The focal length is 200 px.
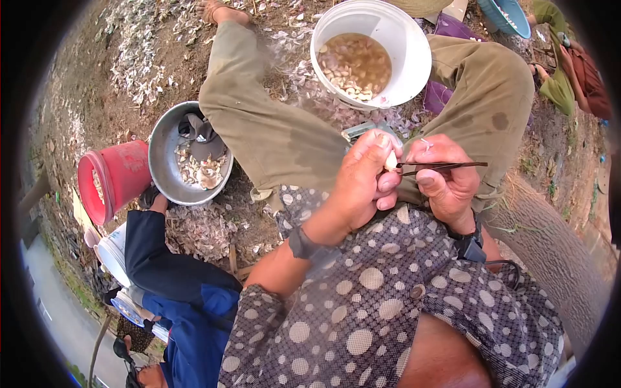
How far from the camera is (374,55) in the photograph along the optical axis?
504 millimetres

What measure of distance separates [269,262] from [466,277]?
0.283 metres

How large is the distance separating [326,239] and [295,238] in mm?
43

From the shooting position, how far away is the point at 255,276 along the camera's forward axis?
31.3 centimetres

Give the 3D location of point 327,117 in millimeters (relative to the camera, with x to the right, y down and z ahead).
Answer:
(21, -276, 630)

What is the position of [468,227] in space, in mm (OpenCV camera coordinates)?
(224, 43, 242)

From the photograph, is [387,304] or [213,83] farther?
[213,83]

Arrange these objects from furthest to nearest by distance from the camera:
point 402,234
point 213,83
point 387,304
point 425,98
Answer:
point 425,98 > point 213,83 > point 402,234 > point 387,304

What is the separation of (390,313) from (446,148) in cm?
17.2

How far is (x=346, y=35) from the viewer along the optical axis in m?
0.467

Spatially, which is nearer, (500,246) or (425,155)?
(425,155)

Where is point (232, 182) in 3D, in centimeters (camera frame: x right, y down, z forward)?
(-37.9, -7.2, 78.4)

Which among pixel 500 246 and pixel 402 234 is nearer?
pixel 402 234

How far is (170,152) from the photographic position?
2.071 feet

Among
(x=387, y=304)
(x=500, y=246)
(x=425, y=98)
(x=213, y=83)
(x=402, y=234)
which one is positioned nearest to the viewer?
(x=387, y=304)

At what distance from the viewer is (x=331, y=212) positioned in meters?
0.241

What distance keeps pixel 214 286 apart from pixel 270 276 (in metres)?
0.519

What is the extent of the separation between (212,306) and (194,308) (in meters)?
0.080

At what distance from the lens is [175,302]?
476 millimetres

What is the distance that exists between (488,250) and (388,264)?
23.2 cm

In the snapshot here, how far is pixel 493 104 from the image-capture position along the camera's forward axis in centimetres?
20.2

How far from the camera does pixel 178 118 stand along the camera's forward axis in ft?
1.924

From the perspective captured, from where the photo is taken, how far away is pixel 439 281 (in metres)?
0.172
